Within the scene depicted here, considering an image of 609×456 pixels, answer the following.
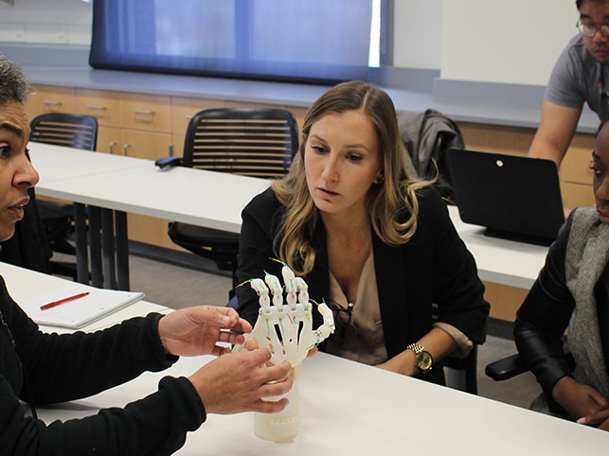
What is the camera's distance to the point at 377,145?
6.14ft

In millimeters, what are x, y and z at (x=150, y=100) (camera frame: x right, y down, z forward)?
(-876, -723, 4712)

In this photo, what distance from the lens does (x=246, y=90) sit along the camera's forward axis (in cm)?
475

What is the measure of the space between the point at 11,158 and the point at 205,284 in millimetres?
3179

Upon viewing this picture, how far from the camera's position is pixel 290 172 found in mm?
1992

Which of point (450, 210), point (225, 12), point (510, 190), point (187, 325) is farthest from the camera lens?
point (225, 12)

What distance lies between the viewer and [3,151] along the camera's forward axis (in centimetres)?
114

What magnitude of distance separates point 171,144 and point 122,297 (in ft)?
9.32

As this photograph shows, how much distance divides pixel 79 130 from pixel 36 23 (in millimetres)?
2629

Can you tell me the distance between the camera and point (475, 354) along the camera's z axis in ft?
6.66

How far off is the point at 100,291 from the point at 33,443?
931 mm

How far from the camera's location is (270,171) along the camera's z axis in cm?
363

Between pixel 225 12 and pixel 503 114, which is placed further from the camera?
pixel 225 12

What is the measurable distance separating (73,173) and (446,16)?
1.96 m

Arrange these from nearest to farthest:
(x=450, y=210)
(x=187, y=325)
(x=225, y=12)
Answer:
1. (x=187, y=325)
2. (x=450, y=210)
3. (x=225, y=12)

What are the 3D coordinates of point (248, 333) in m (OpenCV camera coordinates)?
(-0.10, 0.18, 1.45)

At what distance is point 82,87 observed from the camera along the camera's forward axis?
498 cm

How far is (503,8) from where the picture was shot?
390 centimetres

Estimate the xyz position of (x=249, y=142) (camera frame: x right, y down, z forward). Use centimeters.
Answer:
(-24, -37, 363)

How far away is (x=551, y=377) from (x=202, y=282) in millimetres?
2788

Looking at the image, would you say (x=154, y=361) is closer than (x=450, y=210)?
Yes

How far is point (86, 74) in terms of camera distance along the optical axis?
220 inches

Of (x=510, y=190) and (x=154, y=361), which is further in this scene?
(x=510, y=190)
